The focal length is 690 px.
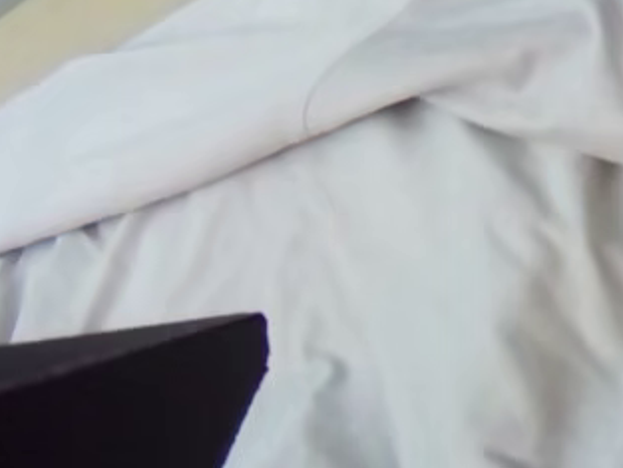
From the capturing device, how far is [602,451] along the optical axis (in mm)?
212

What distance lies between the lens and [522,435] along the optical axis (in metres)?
0.229

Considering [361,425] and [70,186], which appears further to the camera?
[70,186]

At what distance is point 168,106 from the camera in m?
0.408

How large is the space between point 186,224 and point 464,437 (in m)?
0.209

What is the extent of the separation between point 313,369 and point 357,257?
2.18 inches

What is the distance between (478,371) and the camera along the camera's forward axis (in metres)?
0.247

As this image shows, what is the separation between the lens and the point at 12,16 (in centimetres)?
65.2

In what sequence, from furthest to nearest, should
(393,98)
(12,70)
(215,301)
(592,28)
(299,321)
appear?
(12,70)
(215,301)
(299,321)
(393,98)
(592,28)

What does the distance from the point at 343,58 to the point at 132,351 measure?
256mm

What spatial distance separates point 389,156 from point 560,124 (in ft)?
0.269

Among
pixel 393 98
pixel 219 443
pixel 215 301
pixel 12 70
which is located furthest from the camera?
pixel 12 70

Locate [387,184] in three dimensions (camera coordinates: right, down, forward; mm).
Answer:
(33, -21, 294)

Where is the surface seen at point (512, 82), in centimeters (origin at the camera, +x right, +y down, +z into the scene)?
(7.8, -5.9, 25.5)

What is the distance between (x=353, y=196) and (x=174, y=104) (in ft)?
0.506

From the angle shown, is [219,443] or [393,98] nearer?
[219,443]

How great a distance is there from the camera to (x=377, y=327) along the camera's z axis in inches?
11.38

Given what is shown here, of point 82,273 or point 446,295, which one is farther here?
point 82,273

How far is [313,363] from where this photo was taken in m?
0.311

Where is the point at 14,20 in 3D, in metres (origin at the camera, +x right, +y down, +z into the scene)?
(-0.320, -0.206, 0.643)

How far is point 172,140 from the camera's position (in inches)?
15.24

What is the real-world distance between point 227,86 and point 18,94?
12.11 inches

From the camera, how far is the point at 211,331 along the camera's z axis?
9.5 cm
